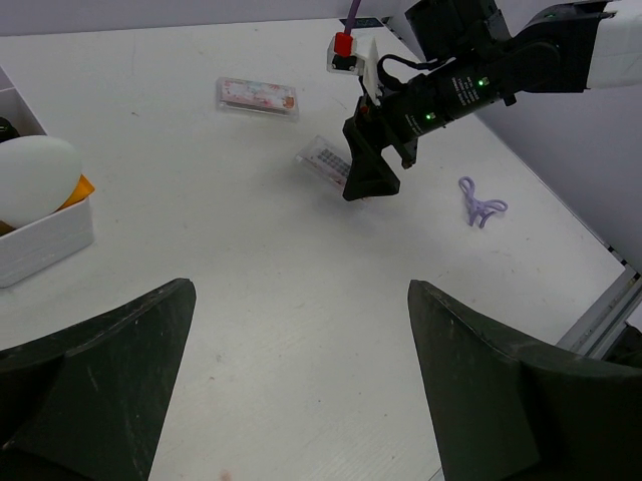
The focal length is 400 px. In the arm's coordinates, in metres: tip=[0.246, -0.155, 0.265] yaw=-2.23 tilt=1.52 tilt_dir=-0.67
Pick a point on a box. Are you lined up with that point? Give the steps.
Box: pixel (32, 248)
Spot straight below the gripper: (217, 423)
Offset right in the picture ≈ -0.178 m
Offset up in the picture ≈ 0.114 m
Picture right, in the arm's axes = (cos(yaw), sin(yaw)) = (cos(-2.23), sin(-2.23)) = (-0.612, -0.790)
Picture up, in the arm's axes = (-sin(yaw), cos(yaw)) = (0.790, -0.612)
Move = offset right × picture right + offset up × picture up = -0.178 × (-0.612, -0.790) + 0.114 × (0.790, -0.612) = (0.199, 0.071) m
Goal = tip + move = (0.246, -0.155) + (0.199, 0.071) = (0.445, -0.084) m
Length of the move = √(0.199² + 0.071²) = 0.211 m
Lined up (within 0.02 m)? 0.211 ≥ 0.02, so no
